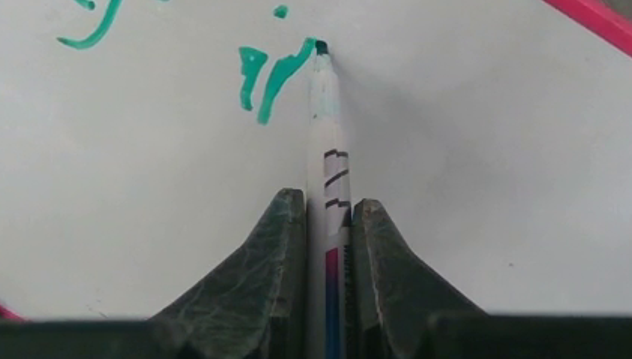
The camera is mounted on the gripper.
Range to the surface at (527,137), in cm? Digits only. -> 18.3
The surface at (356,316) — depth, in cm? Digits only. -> 11.2
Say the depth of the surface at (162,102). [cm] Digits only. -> 21.5
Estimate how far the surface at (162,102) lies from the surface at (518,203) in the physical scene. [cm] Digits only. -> 11.8
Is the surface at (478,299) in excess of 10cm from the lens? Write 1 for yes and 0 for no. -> 1
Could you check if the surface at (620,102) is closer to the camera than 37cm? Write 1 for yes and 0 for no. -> 1
